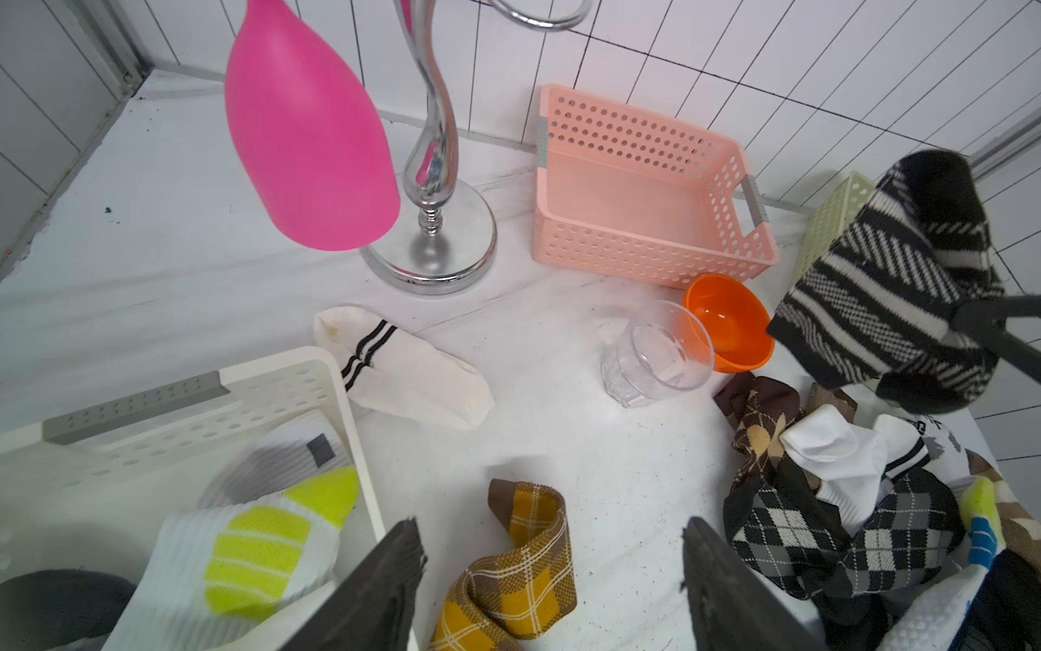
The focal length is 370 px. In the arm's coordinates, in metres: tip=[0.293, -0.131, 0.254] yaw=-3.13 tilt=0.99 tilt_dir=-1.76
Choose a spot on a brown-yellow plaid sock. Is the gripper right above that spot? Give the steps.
Brown-yellow plaid sock: at (511, 595)
Spot straight below the gripper: (453, 535)
Error right in the picture ≈ 0.036 m
Error up in the picture ≈ -0.032 m
Picture right, in the arm's axes = (cos(yaw), sin(yaw)) = (cos(-3.13), sin(-3.13)) = (-1.000, -0.012)
Picture up, in the arm's axes = (-sin(yaw), cos(yaw)) = (0.012, -1.000)
Move = error right × picture right + error up × picture up = 0.036 × (-1.000, -0.012) + (-0.032) × (0.012, -1.000) = (-0.036, 0.032) m
Goal = tip + move = (0.293, -0.131) + (-0.036, 0.032) = (0.257, -0.099) m
Distance to move = √((-0.036)² + 0.032²) = 0.048 m
Lined up (within 0.02 m)? 0.048 ≥ 0.02, so no
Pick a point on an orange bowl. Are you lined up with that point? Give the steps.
Orange bowl: at (721, 301)
Spot straight below the gripper: (453, 535)
Error right in the picture ≈ 0.287 m
Error up in the picture ≈ 0.231 m
Picture right, in the arm's axes = (cos(yaw), sin(yaw)) = (cos(-3.13), sin(-3.13)) = (-1.000, -0.012)
Picture up, in the arm's axes = (-sin(yaw), cos(yaw)) = (0.012, -1.000)
Move = error right × picture right + error up × picture up = 0.287 × (-1.000, -0.012) + 0.231 × (0.012, -1.000) = (-0.284, -0.234) m
Goal = tip + move = (0.293, -0.131) + (-0.284, -0.234) = (0.009, -0.365) m
Distance to move = √((-0.284)² + (-0.234)²) = 0.368 m
Lined up (within 0.02 m)? 0.368 ≥ 0.02, so no
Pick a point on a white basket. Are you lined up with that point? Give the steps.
White basket: at (146, 464)
Spot straight below the gripper: (453, 535)
Error right in the picture ≈ -0.211 m
Error up in the picture ≈ 0.040 m
Picture right, in the arm's axes = (cos(yaw), sin(yaw)) = (cos(-3.13), sin(-3.13)) = (-1.000, -0.012)
Picture up, in the arm's axes = (-sin(yaw), cos(yaw)) = (0.012, -1.000)
Move = error right × picture right + error up × picture up = -0.211 × (-1.000, -0.012) + 0.040 × (0.012, -1.000) = (0.211, -0.037) m
Goal = tip + move = (0.293, -0.131) + (0.211, -0.037) = (0.504, -0.168) m
Distance to move = √(0.211² + (-0.037)²) = 0.214 m
Lined up (within 0.02 m)? 0.214 ≥ 0.02, so no
